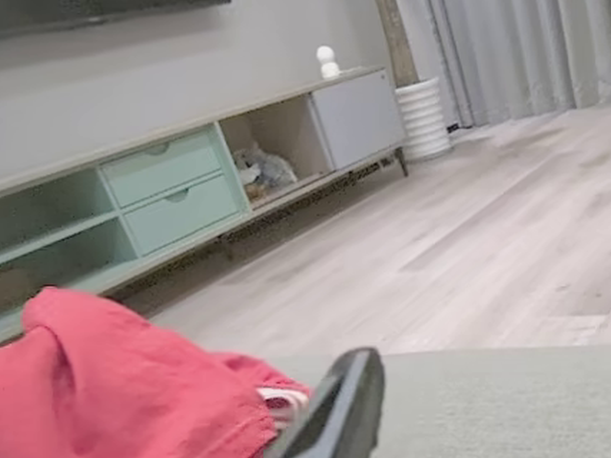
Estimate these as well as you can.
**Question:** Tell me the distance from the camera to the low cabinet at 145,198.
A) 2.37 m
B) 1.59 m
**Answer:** A

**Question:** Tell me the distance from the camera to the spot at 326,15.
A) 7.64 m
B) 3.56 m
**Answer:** B

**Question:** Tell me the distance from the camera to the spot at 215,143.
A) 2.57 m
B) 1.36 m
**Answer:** A

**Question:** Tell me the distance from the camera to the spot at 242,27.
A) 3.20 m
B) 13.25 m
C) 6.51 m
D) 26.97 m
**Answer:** A

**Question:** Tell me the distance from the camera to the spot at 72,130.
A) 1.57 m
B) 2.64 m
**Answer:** B

